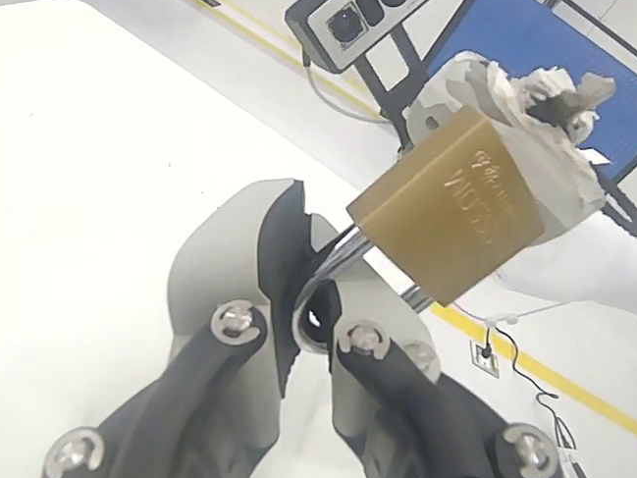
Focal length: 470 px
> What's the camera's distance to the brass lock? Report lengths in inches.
4.6 inches
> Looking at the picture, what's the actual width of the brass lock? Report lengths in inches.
1.5 inches
